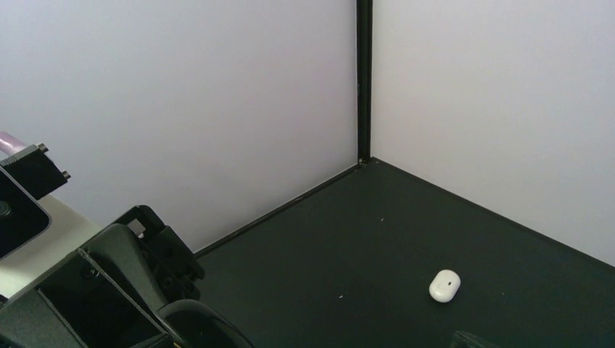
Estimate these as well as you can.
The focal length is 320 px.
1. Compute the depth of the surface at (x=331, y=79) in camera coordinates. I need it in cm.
That's 81.8 centimeters.
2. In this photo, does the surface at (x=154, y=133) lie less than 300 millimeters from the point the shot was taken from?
no
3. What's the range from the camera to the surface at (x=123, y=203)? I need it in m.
The depth is 0.619 meters.
